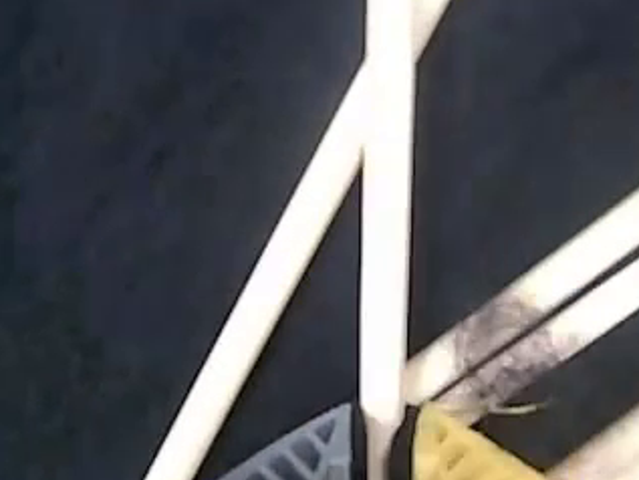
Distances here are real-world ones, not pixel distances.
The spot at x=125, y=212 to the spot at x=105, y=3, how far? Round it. 3 centimeters.
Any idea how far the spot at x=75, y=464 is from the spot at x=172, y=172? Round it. 5 centimeters.
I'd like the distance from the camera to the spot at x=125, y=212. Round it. 14 centimeters.
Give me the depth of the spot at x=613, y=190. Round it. 13 centimeters.
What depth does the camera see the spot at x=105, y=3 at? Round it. 13 centimeters.
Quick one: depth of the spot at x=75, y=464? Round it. 15 centimeters.
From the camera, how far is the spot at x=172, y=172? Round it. 14 centimeters.
